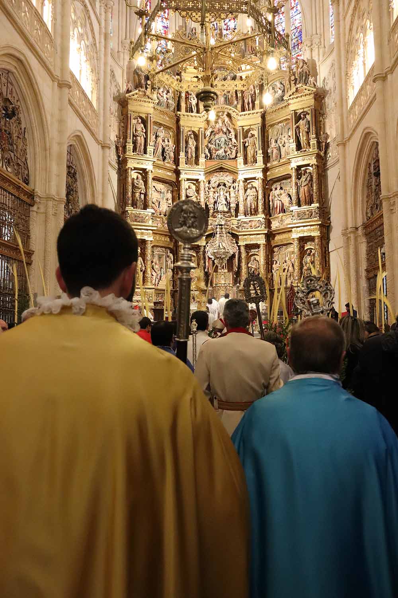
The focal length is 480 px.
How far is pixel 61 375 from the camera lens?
131cm

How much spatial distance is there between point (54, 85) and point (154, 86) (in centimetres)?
930

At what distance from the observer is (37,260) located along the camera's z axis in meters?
12.8

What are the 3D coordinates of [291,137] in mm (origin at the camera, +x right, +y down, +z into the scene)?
(4146, -7183, 21578)

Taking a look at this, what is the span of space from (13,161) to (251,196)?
13.0 metres

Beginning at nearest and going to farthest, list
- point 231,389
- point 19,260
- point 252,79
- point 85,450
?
point 85,450, point 231,389, point 19,260, point 252,79

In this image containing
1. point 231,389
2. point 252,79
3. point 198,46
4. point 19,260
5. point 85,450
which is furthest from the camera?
point 252,79

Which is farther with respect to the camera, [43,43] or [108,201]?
[108,201]

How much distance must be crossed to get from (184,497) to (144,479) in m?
0.13

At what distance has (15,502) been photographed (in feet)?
4.05

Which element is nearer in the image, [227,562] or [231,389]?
[227,562]

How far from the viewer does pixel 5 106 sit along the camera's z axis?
11.7 m

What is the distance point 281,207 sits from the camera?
22219 millimetres

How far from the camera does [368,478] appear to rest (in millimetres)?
1804

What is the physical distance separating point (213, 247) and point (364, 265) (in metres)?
7.21

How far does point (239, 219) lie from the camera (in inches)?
889

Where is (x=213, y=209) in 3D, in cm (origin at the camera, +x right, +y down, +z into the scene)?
(69, -426, 2308)

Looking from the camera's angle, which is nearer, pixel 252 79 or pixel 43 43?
pixel 43 43

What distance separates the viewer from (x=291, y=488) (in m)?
1.82

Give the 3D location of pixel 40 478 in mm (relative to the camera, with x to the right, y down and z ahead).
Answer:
(-412, 465, 1258)

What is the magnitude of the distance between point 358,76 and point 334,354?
18.0m

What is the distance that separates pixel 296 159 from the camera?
21219 mm

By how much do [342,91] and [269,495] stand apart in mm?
19567
